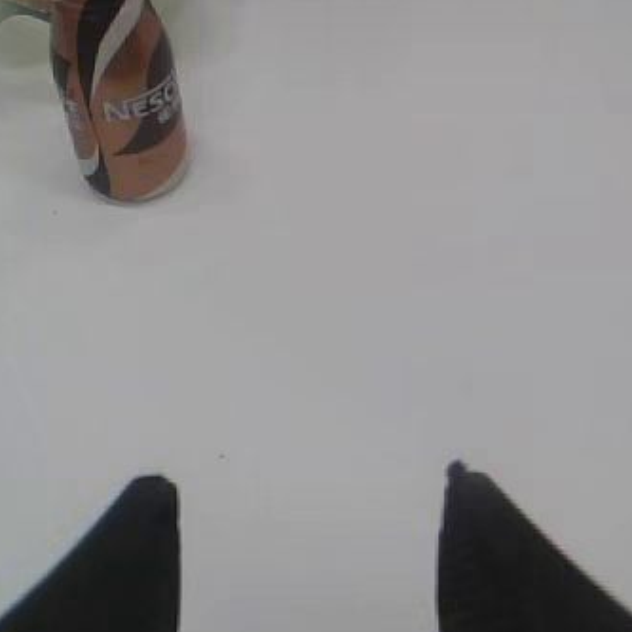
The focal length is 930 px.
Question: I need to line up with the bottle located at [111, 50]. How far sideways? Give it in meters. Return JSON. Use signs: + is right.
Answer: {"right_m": -0.085}

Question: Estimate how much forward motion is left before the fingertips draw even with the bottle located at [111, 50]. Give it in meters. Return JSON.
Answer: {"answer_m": 0.328}

